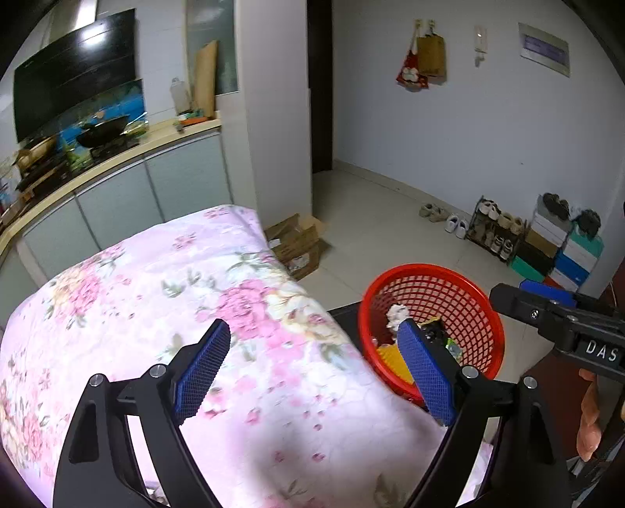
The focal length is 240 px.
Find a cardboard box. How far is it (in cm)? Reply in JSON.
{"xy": [293, 242], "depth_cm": 108.1}
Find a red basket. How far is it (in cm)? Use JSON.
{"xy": [430, 290], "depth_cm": 34.7}
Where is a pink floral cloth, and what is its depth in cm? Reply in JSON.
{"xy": [296, 424], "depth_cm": 16.7}
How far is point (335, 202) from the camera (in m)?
1.852
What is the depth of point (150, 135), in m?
0.924
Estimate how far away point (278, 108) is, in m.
0.830
